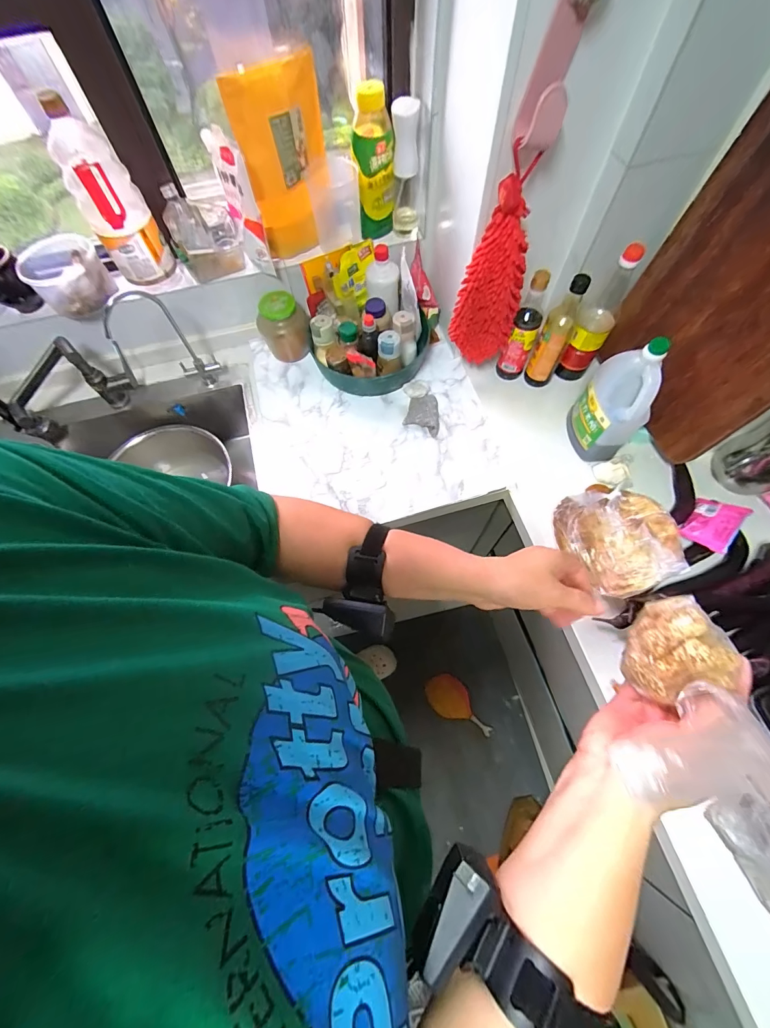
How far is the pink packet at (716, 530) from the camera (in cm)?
69.9
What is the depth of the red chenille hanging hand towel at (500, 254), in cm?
70.5
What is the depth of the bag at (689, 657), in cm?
31.7
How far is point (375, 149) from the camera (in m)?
0.715
